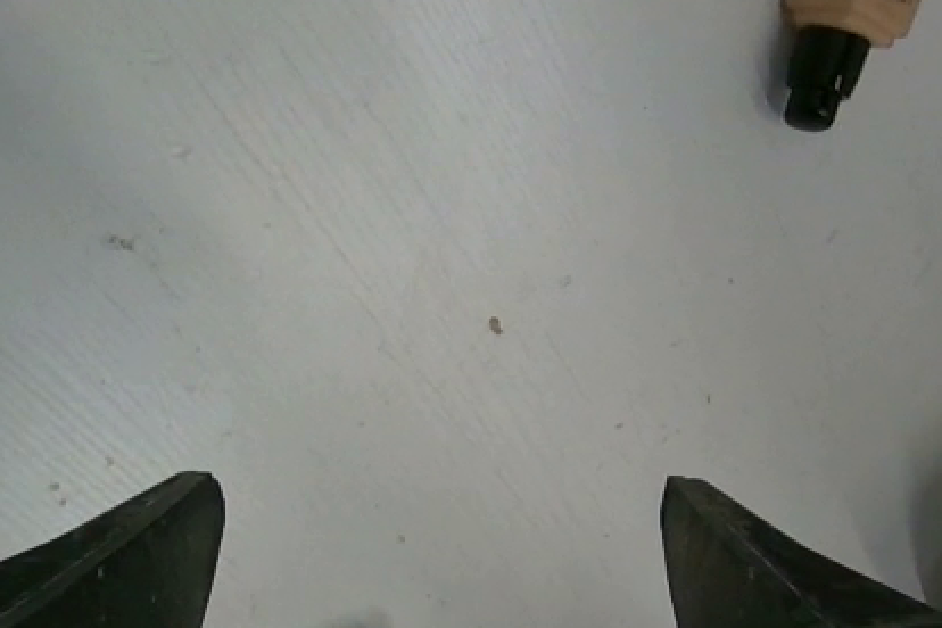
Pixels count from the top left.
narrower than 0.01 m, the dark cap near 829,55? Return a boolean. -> false
